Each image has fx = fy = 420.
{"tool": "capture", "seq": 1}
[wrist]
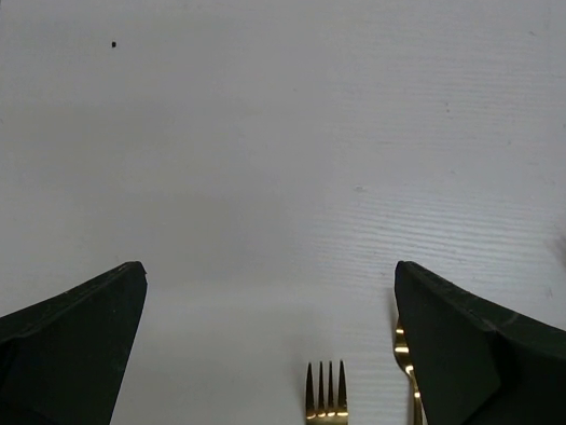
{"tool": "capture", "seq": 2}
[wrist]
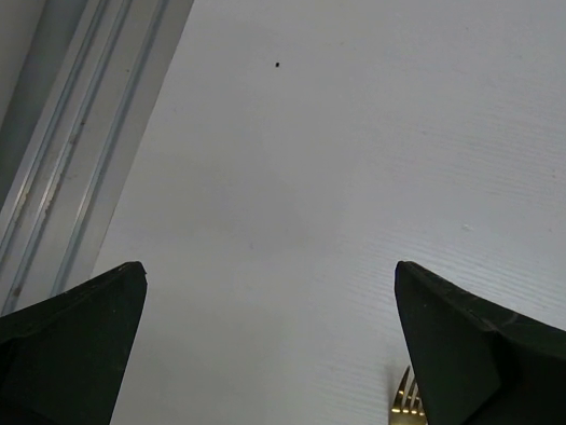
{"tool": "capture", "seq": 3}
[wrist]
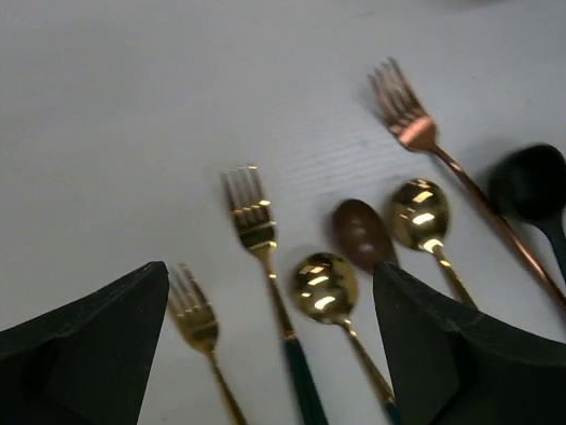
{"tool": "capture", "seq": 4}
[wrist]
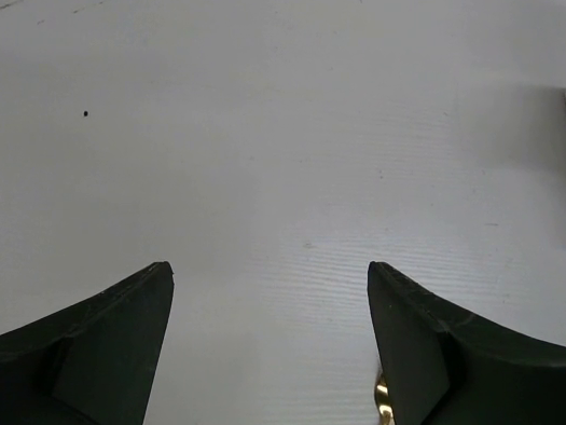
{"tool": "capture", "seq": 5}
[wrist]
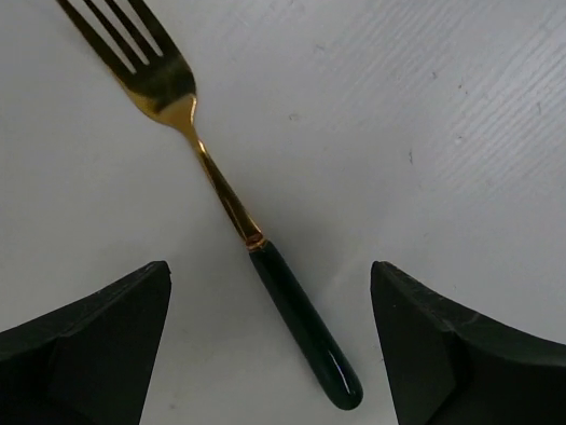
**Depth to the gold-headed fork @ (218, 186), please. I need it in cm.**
Around 15.8 cm.

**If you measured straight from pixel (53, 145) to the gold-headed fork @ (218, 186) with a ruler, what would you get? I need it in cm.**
Around 6.2 cm.

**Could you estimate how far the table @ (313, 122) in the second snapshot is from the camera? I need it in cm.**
Around 32.2 cm.

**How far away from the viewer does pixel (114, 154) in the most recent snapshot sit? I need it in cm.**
Around 15.6 cm.

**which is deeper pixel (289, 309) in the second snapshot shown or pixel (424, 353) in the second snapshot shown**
Pixel (289, 309) in the second snapshot shown.

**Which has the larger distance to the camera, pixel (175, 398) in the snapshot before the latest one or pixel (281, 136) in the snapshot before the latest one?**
Pixel (281, 136) in the snapshot before the latest one.

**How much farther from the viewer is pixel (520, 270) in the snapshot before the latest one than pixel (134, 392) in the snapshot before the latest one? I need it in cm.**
Around 20.9 cm.

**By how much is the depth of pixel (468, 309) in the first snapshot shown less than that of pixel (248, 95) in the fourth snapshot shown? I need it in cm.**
23.7 cm.

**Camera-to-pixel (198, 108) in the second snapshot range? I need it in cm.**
Around 32.4 cm.

